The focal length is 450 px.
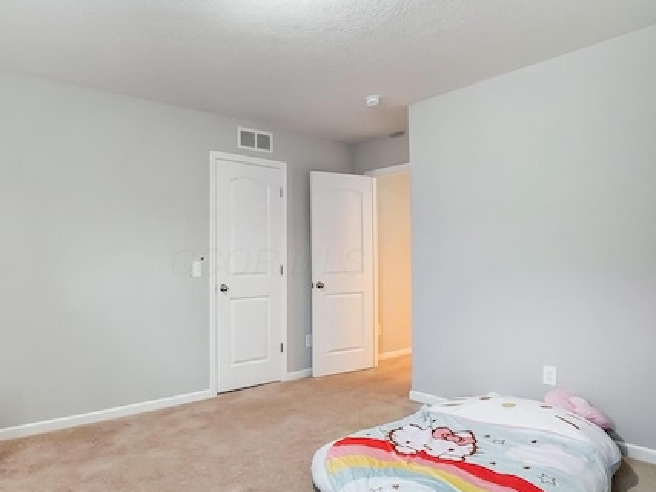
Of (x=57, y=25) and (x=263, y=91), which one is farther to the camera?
(x=263, y=91)

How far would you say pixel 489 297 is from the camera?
3.44m

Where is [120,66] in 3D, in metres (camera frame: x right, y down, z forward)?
(-1.39, -1.19, 2.88)

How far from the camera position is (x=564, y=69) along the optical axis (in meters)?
3.11

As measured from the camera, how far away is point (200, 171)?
3802mm

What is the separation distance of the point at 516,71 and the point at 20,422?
4129 mm

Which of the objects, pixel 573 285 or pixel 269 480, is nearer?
pixel 269 480

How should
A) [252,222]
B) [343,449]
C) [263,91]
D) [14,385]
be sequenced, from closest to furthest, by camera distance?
1. [343,449]
2. [14,385]
3. [263,91]
4. [252,222]

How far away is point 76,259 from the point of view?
10.1ft

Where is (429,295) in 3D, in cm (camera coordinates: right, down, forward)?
(79, 41, 376)

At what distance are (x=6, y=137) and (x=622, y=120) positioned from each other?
3847 millimetres

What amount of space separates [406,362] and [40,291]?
12.6 feet

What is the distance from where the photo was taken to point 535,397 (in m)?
3.18

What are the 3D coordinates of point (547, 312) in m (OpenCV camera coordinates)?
(1.41, 0.44, 3.16)

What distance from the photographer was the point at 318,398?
3768 millimetres

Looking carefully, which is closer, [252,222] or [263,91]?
[263,91]

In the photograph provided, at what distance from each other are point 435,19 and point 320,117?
5.58ft

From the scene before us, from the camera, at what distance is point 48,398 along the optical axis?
114 inches

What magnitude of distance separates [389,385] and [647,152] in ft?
8.54

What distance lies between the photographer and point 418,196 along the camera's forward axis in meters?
3.84

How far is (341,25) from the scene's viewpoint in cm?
256

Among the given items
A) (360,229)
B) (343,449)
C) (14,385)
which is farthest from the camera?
(360,229)

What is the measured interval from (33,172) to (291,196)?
2.32 meters
